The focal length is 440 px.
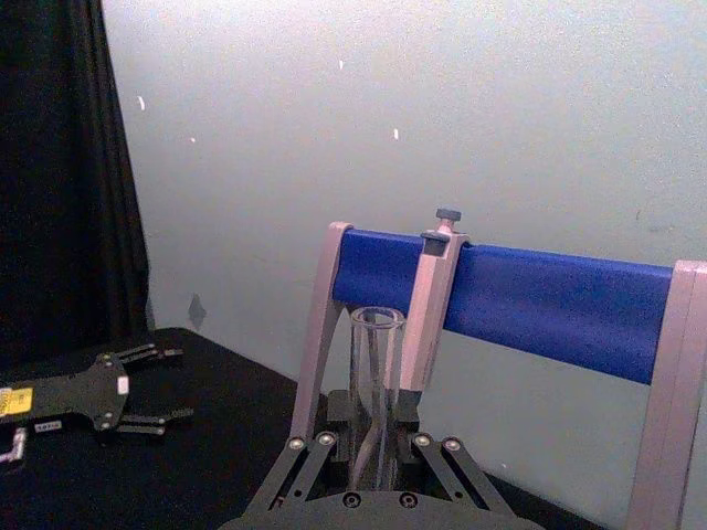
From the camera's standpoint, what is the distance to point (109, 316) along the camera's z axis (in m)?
0.949

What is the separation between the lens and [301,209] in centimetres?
60.6

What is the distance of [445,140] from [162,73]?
59.6cm

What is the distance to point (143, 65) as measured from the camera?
822mm

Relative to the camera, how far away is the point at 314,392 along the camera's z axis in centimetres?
40.5

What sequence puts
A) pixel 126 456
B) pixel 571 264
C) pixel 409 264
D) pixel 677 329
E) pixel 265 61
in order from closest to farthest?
1. pixel 677 329
2. pixel 571 264
3. pixel 409 264
4. pixel 126 456
5. pixel 265 61

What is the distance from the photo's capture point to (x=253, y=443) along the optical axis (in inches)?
20.50

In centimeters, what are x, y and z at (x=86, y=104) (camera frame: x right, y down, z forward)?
(-53.5, -32.7, 87.3)

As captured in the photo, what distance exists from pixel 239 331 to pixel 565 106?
2.004 ft

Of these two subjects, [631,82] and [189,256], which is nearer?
[631,82]

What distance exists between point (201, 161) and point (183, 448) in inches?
18.37

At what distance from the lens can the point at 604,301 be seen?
260mm

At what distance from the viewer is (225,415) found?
57.7 cm

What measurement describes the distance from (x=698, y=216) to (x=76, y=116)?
3.368 feet

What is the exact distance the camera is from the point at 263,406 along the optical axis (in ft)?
1.973

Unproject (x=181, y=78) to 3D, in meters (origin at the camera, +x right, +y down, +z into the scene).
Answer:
(-0.291, -0.322, 0.744)

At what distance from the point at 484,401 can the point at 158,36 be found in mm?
798

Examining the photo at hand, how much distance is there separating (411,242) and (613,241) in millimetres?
165

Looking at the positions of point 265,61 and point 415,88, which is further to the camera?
point 265,61

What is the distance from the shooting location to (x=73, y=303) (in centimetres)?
92.7

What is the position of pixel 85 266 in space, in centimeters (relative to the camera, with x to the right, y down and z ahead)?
(-57.4, 0.3, 93.5)

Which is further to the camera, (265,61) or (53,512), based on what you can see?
(265,61)

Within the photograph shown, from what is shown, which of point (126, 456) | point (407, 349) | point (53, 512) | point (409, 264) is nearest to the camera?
point (407, 349)
